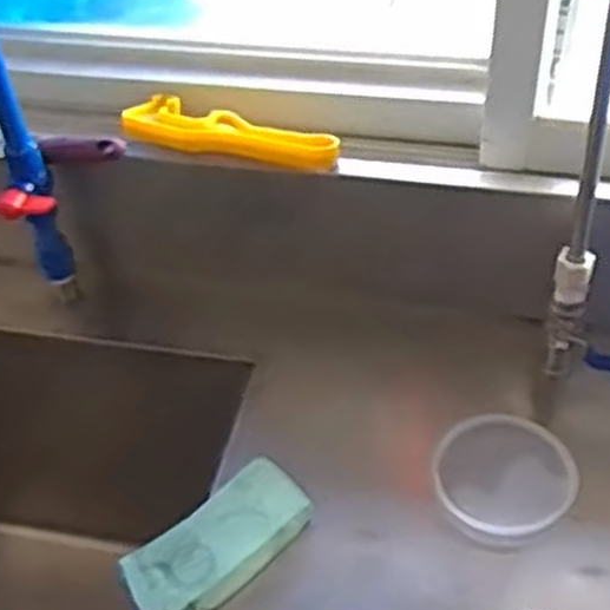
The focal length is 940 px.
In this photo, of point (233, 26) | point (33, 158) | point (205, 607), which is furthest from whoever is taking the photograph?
point (233, 26)

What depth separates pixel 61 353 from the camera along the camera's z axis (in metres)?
1.284

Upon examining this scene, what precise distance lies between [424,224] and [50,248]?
1.091 feet

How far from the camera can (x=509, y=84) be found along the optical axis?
0.737 m

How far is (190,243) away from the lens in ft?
2.714

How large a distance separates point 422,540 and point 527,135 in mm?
336

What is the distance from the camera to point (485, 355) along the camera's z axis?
2.664 feet

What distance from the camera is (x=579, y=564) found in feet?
2.206

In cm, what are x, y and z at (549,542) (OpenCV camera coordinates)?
(18.0, 17.5, 68.8)

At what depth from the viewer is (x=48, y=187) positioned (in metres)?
0.785

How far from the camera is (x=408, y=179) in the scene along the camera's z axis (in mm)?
781

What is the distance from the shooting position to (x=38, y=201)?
30.25 inches

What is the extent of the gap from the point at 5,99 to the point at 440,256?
377 mm

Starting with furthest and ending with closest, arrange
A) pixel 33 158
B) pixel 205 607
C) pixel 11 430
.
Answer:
pixel 11 430
pixel 33 158
pixel 205 607

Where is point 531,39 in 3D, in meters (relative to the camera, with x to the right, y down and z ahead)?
(0.171, -0.200, 0.707)

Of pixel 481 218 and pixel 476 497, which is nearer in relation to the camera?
pixel 476 497

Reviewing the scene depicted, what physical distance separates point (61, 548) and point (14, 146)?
66.4 centimetres

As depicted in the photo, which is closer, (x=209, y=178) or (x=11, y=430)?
(x=209, y=178)

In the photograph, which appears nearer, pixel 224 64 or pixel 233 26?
pixel 224 64

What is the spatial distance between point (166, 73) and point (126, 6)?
199 millimetres

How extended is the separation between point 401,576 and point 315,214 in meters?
0.308

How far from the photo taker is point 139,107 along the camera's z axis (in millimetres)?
838

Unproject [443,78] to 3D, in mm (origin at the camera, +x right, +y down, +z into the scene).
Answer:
(120, -197, 814)
